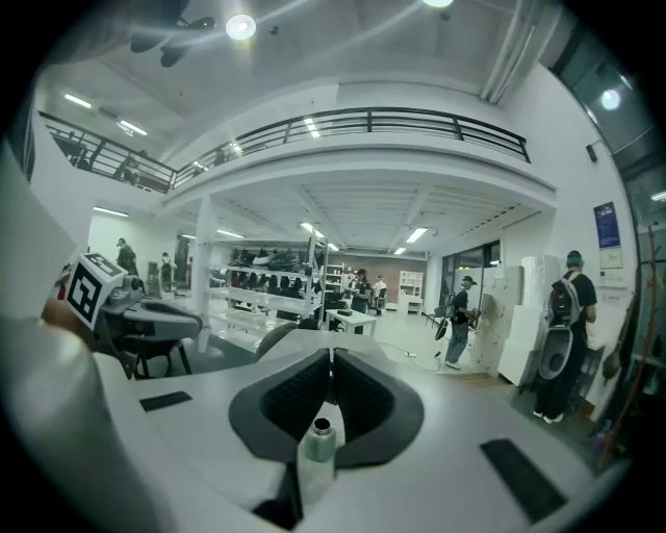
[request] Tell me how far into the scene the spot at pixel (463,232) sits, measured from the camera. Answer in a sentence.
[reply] The distance from the camera to the spot at pixel (463,232) comes out to 350 cm.
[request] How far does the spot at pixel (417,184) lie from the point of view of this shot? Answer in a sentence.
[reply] In this image, the depth of the spot at pixel (417,184) is roughly 202 cm.
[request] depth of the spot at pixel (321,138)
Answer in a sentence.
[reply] The distance between the lens and the spot at pixel (321,138) is 156 cm.
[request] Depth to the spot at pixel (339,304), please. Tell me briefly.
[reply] The depth of the spot at pixel (339,304) is 336 cm.
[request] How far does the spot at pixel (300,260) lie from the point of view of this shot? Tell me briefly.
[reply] The depth of the spot at pixel (300,260) is 220 cm.
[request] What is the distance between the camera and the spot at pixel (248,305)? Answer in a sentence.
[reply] In camera coordinates, the spot at pixel (248,305) has a depth of 283 cm.
